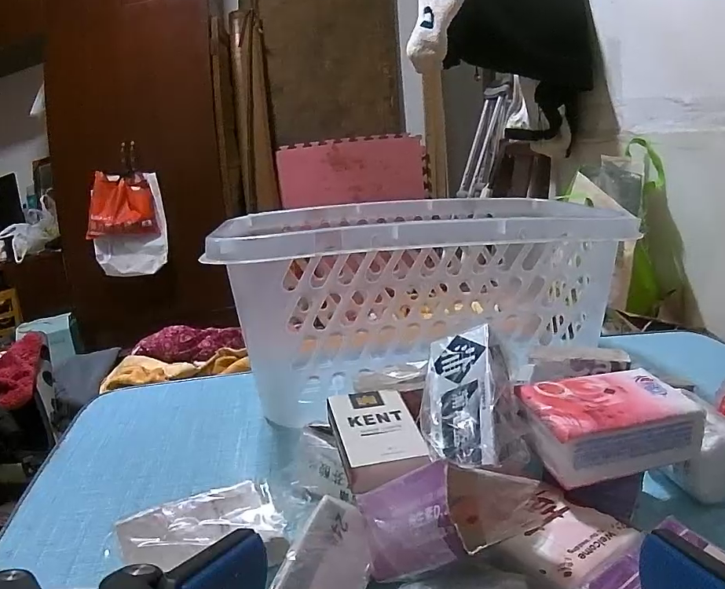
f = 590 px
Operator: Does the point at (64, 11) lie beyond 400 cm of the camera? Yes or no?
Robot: No
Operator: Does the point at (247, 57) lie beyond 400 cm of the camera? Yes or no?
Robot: No
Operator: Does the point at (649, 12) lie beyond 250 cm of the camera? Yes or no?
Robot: No
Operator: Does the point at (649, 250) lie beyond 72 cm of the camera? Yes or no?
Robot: Yes
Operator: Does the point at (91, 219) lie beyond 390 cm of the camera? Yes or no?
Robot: No
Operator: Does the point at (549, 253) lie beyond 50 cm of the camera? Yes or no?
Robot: No
